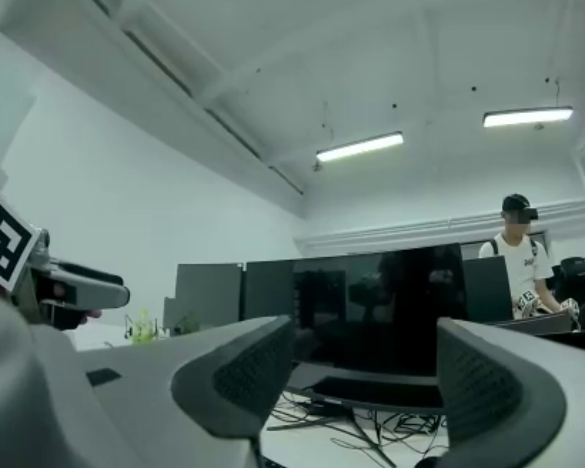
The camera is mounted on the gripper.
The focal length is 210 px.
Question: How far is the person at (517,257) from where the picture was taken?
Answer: about 86 centimetres

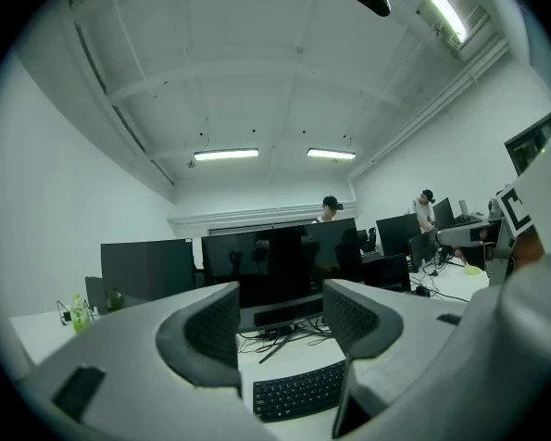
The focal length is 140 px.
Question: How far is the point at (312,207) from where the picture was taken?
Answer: about 381 centimetres

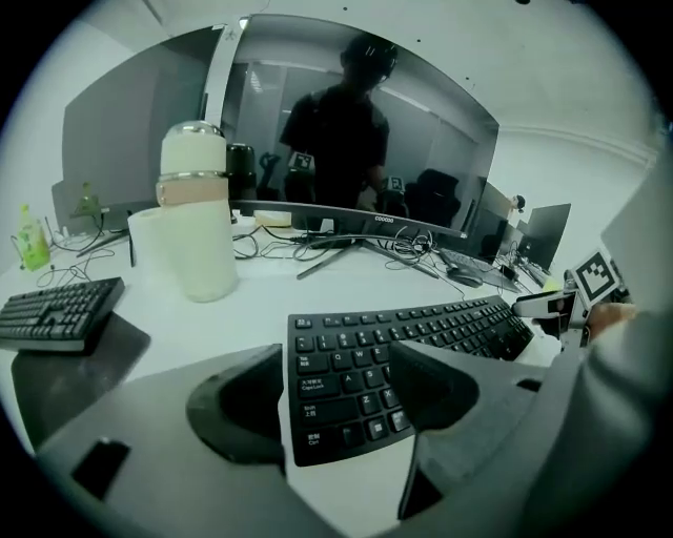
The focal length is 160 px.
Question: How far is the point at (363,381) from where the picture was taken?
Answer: about 12 centimetres

